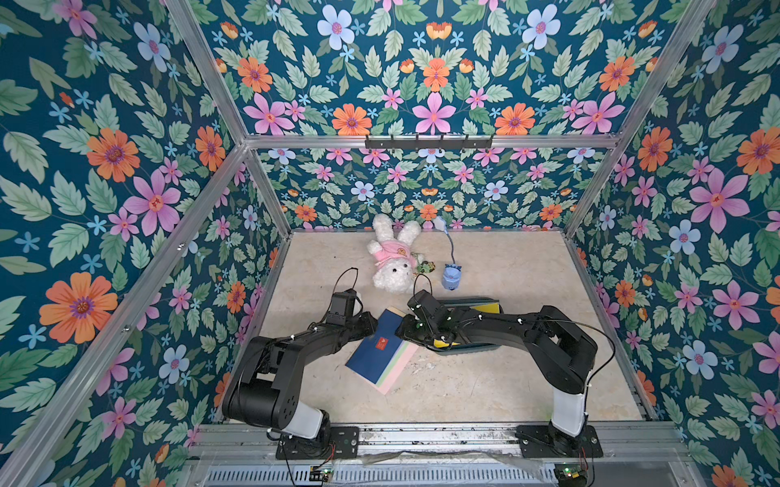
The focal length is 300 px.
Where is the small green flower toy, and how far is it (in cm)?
(427, 267), 108.5 cm
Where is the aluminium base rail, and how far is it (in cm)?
(219, 455), 74.3 cm
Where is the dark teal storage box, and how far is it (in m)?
(466, 304), 0.923 m
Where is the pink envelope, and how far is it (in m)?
(410, 348), 0.910 m
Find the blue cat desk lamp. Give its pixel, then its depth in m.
(451, 274), 0.986 m
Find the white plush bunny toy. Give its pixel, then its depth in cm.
(395, 262), 99.0 cm
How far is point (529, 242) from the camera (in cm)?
120.4
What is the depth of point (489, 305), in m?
0.928
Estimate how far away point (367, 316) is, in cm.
84.9
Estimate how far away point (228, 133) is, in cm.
90.2
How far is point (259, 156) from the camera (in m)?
1.003
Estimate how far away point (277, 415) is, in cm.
43.6
